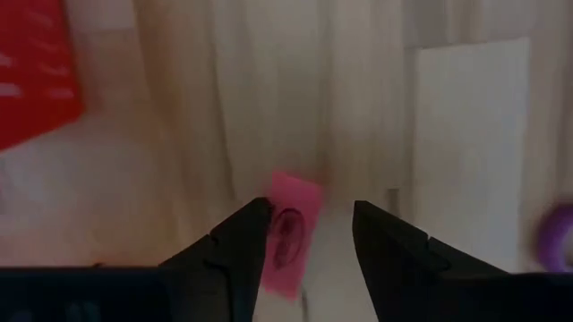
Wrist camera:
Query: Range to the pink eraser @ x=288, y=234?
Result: It's about 10.5 centimeters away.
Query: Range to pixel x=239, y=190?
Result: It's about 10.9 centimeters away.
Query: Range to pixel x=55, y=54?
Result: It's about 9.3 centimeters away.
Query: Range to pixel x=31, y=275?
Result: It's about 3.5 centimeters away.
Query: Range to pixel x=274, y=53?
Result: It's about 9.9 centimeters away.
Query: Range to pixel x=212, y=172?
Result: It's about 10.7 centimeters away.
